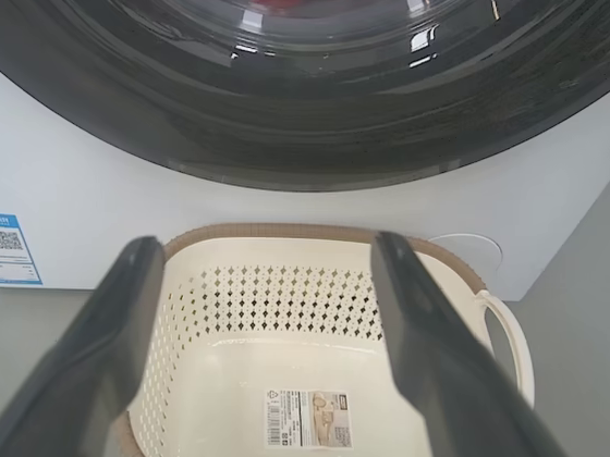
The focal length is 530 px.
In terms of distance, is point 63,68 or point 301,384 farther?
point 301,384

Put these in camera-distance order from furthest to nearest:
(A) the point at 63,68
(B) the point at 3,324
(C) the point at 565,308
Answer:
(C) the point at 565,308 > (B) the point at 3,324 > (A) the point at 63,68

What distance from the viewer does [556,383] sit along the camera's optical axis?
602 mm

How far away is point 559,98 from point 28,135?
0.374 m

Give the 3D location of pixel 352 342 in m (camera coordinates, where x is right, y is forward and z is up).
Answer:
(0.048, 0.566, -0.118)

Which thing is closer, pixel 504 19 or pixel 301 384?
pixel 504 19

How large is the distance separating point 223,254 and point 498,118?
260 millimetres

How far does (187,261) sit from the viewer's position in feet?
1.530

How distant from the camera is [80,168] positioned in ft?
1.326

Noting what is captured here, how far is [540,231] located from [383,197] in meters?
0.145

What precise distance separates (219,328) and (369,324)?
15.1 cm

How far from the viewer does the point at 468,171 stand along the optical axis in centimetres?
43.9

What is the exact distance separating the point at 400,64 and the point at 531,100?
0.090m

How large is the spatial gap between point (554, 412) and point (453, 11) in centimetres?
42.9

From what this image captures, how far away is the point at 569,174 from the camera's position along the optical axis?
0.436 meters

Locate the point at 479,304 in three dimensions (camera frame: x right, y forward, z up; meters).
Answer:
(0.146, 0.464, -0.063)

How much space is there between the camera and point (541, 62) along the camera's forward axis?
0.356 meters

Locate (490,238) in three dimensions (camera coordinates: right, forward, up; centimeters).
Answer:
(16.7, 49.8, -0.9)

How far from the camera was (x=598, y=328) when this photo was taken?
2.195 feet

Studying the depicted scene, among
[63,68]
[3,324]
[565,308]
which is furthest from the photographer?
[565,308]

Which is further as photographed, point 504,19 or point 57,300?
point 57,300

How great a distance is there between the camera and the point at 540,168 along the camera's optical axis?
0.432 m

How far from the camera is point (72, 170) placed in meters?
0.405
